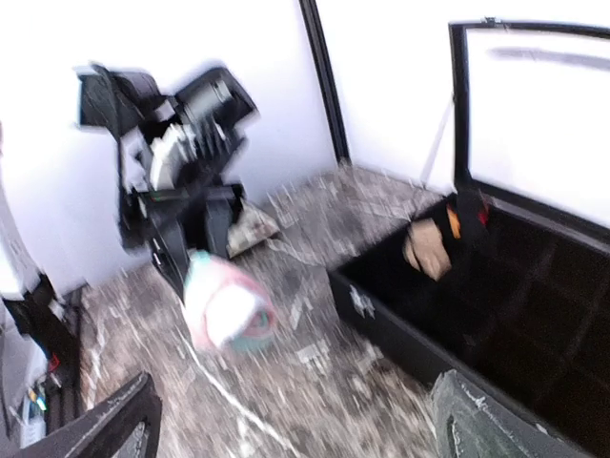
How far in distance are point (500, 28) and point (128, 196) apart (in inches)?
17.15

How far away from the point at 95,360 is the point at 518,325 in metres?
0.572

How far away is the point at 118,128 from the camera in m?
0.253

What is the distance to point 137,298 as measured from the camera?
1.757 feet

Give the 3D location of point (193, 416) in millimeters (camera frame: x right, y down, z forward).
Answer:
(-118, 213, 320)

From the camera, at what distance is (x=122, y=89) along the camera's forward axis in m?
0.240

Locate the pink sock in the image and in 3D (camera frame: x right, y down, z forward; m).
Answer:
[227,305], at (-0.035, 0.039, 0.163)

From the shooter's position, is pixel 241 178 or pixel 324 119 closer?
pixel 241 178

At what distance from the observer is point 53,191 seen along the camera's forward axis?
545 millimetres

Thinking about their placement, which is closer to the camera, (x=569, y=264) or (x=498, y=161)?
(x=569, y=264)

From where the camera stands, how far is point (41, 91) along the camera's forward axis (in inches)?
18.28

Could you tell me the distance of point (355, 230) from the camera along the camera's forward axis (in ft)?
1.846

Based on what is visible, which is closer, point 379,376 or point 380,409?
point 380,409

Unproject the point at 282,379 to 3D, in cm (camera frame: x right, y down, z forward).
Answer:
(-1.5, 16.9, 34.5)

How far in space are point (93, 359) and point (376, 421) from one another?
0.424 meters

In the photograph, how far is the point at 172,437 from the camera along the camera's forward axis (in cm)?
29.7

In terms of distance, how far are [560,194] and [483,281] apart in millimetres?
158

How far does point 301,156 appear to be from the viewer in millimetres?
820
